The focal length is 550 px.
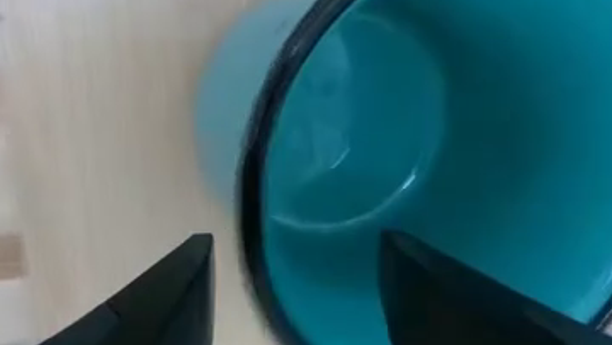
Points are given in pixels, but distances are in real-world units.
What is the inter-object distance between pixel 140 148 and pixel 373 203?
0.086 m

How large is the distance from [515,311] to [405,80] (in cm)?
13.0

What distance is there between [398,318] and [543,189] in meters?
0.089

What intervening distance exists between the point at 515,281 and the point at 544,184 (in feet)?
0.095

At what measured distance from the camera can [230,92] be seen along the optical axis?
0.193 metres

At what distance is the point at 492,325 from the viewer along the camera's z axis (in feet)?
0.232

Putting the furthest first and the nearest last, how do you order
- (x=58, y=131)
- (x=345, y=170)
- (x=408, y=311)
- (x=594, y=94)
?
(x=345, y=170)
(x=58, y=131)
(x=594, y=94)
(x=408, y=311)

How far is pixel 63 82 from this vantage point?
0.172m

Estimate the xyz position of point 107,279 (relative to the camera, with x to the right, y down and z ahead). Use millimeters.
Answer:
(-73, 39, 196)

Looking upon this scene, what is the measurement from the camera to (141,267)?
0.199 meters

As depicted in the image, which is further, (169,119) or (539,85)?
(169,119)

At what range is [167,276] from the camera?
83 mm

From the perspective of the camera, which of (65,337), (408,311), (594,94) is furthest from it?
(594,94)

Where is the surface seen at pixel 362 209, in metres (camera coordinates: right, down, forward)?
(0.020, 0.014, 0.207)

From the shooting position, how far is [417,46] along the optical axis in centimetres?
18.7

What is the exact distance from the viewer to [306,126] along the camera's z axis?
204mm

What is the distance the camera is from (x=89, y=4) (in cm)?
16.9

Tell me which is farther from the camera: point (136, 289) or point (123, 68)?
point (123, 68)

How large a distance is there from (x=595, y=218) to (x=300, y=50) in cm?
10.0

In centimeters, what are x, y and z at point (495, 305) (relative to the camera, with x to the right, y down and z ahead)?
(2.5, 1.8, 7.6)

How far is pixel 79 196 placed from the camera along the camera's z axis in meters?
0.184
